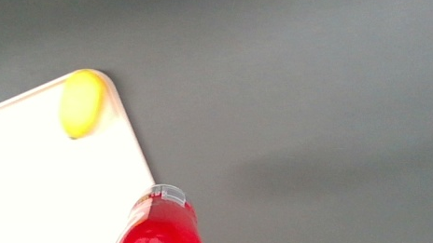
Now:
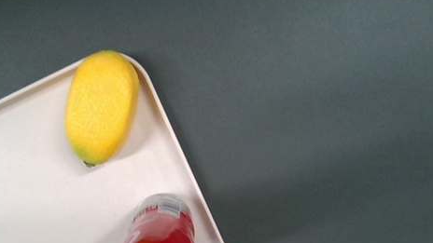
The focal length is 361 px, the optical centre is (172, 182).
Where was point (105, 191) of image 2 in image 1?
[85, 157]
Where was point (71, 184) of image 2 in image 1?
[63, 152]
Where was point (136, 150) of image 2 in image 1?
[105, 131]
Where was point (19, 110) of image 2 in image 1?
[32, 102]
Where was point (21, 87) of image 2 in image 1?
[34, 88]
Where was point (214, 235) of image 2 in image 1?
hidden
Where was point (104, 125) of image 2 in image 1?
[82, 115]
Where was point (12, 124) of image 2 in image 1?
[27, 111]
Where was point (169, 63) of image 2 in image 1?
[127, 76]
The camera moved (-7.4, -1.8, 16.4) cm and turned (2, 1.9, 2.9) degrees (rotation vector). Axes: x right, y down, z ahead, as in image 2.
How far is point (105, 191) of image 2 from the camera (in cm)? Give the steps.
In image 1: (85, 157)
Lens distortion: small
Without the rotation = (85, 157) rotated by (-2, -1.9, -2.9) degrees = (72, 174)
Disparity in x = 72 − 105 = -33 px
Pixels from centre = 72 − 172 = -100 px
Depth = (focal length × move right − pixels from centre × move ahead) ÷ disparity = (361 × (-7.4) − (-100) × 16.4) ÷ (-33) = (-2671.4 − (-1640)) ÷ (-33) = -1031.4 ÷ (-33) = 31.3 cm
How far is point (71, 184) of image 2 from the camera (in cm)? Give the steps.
In image 1: (63, 152)
Lens distortion: small
Without the rotation = (63, 152) rotated by (-2, -1.9, -2.9) degrees = (49, 170)
Disparity in x = 49 − 71 = -22 px
Pixels from centre = 49 − 172 = -123 px
Depth = (focal length × move right − pixels from centre × move ahead) ÷ disparity = (361 × (-7.4) − (-123) × 16.4) ÷ (-22) = (-2671.4 − (-2017.2)) ÷ (-22) = -654.2 ÷ (-22) = 29.7 cm
